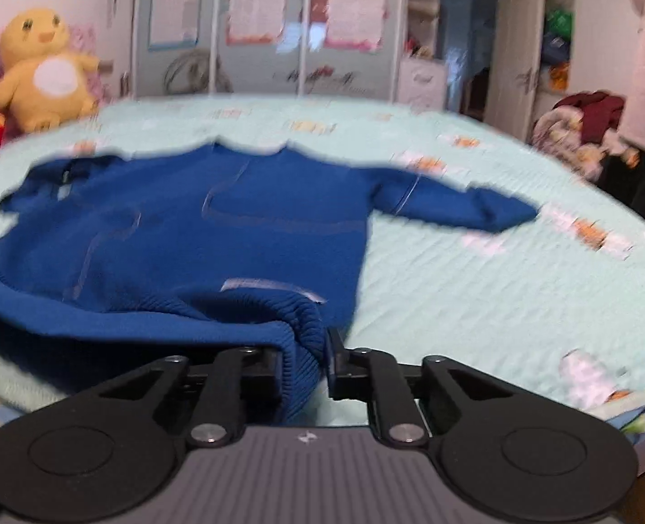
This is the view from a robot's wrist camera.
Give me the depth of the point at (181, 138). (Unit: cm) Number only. 68
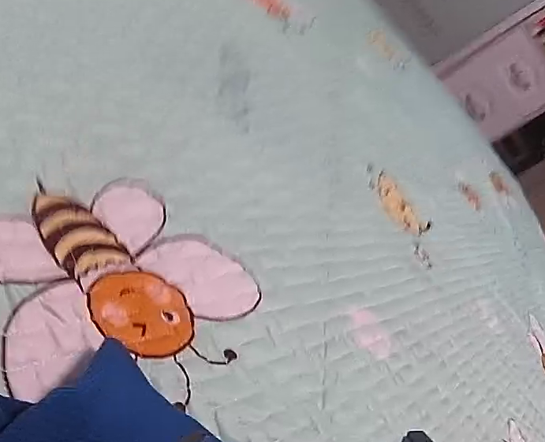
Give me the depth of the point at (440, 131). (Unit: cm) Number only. 111
